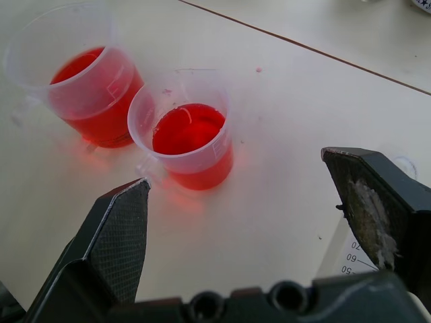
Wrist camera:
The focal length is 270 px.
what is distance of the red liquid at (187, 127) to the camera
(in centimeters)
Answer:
about 22.7 cm
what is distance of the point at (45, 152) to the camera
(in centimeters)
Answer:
about 27.8 cm
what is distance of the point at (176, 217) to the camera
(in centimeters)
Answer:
about 24.0 cm
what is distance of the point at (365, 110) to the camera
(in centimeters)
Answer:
about 27.5 cm
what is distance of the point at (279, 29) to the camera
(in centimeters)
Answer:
about 33.3 cm
